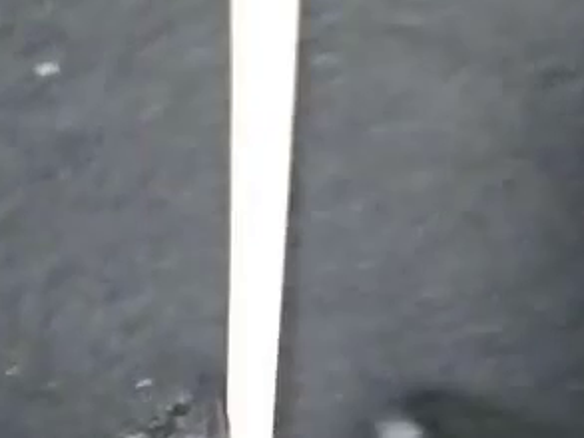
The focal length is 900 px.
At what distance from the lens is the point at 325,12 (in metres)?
0.10

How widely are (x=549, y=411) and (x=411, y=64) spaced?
0.160 ft

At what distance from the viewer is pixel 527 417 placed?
0.385 feet

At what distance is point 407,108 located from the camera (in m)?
0.10

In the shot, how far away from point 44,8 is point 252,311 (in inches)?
1.65

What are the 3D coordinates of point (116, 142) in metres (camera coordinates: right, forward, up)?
(-0.020, 0.106, 0.009)

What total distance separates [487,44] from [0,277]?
0.06 meters

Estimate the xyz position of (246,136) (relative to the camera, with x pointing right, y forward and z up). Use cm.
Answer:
(-0.5, 10.7, 1.0)

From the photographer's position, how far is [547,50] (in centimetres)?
10.4

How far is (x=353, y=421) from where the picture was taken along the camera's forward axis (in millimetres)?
117

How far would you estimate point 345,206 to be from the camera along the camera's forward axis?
0.11 metres

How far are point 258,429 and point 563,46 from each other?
0.06 meters

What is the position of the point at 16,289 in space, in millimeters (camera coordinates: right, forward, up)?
(-34, 111, -9)

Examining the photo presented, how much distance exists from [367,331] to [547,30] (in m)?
0.04

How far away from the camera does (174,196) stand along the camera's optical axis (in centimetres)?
10.8

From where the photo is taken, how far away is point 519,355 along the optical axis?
113mm

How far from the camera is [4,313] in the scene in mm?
112
